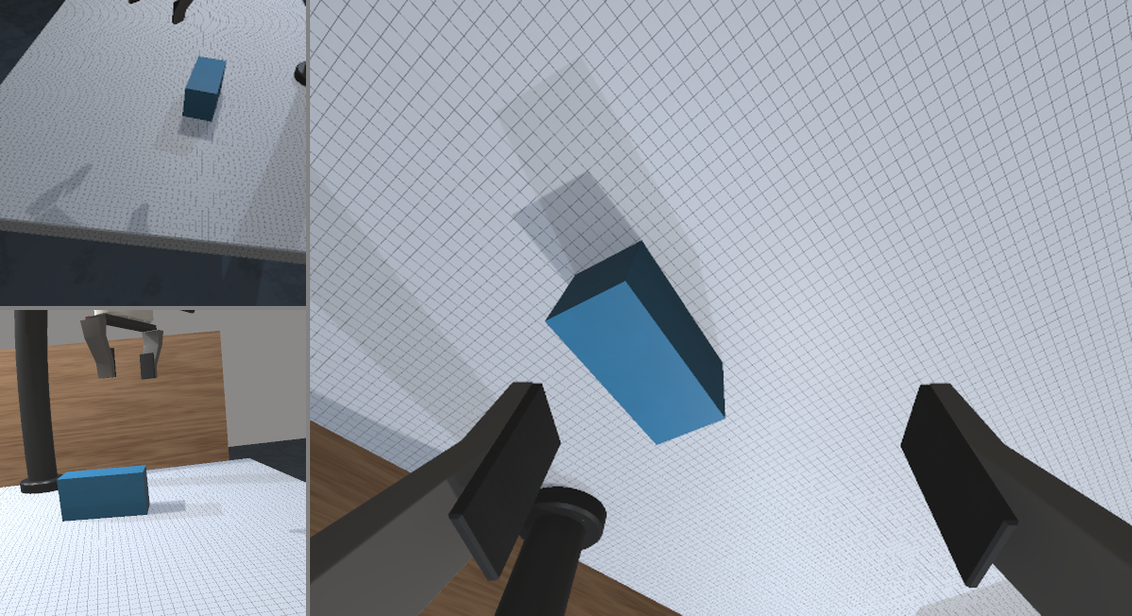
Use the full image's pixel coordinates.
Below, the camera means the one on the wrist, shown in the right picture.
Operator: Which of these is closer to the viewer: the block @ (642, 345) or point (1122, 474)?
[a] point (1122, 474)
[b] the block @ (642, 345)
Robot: [b] the block @ (642, 345)
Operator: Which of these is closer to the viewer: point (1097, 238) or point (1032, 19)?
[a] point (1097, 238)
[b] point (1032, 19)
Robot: [b] point (1032, 19)
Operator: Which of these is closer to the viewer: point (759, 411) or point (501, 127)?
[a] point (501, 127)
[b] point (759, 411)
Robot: [a] point (501, 127)
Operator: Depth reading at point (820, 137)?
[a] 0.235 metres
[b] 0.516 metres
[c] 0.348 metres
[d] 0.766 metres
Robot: [a] 0.235 metres
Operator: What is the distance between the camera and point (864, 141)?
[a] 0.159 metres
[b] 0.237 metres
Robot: [b] 0.237 metres
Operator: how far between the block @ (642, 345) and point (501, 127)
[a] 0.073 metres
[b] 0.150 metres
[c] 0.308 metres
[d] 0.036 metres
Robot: [b] 0.150 metres
